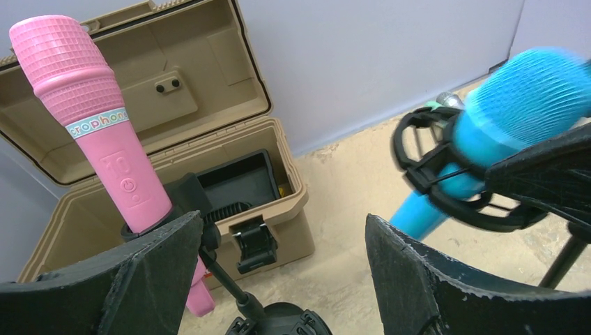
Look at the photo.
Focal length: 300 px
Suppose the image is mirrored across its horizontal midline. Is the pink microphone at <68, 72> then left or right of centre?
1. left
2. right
1.
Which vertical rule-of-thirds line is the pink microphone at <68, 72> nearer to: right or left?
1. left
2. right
1.
